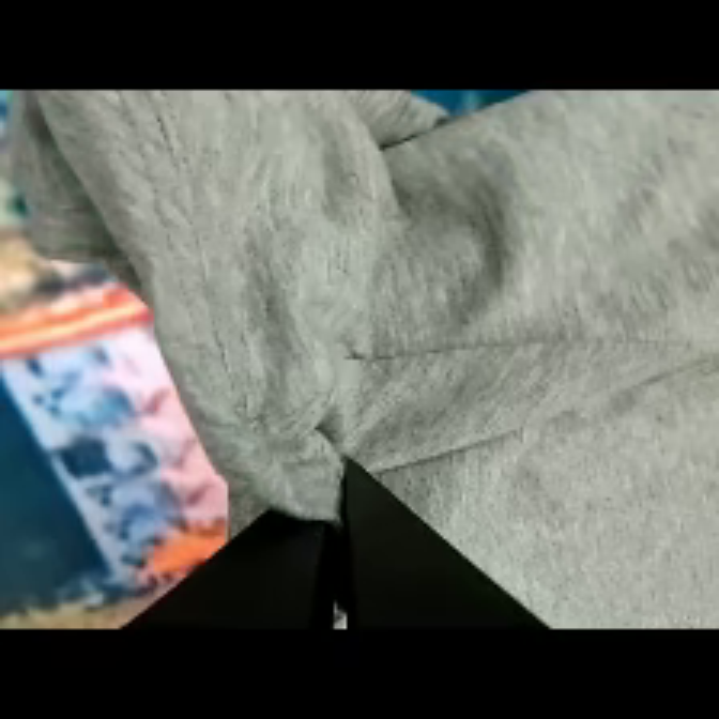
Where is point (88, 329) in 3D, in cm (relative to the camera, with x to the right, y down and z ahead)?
(-5.9, -1.0, 18.3)

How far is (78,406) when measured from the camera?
0.191 metres

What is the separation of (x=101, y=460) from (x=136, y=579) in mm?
41

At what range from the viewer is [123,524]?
0.690ft

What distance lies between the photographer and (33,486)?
19.9cm

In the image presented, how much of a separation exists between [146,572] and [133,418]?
0.050 m

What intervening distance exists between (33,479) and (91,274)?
5.9 cm

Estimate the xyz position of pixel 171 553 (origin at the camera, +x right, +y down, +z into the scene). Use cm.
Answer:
(-4.6, 5.1, 21.8)

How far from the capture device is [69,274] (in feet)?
0.578

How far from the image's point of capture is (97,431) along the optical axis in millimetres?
196

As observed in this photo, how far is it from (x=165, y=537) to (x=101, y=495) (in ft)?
0.074

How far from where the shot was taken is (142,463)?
0.203m

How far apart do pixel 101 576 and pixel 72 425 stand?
4.9cm

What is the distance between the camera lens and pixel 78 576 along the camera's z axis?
0.214 m

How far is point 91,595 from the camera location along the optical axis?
0.218 meters

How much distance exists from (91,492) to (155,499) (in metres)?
0.017

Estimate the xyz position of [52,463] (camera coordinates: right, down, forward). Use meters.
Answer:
(-0.072, 0.024, 0.197)

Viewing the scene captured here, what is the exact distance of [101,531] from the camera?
0.210m
